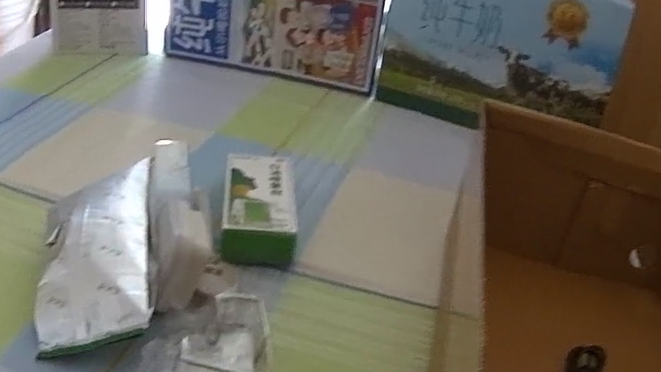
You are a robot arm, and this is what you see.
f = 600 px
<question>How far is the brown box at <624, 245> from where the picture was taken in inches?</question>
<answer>16.5 in</answer>
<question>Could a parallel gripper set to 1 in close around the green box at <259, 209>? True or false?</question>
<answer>false</answer>
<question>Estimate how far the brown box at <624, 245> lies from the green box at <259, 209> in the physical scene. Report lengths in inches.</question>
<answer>11.9 in</answer>
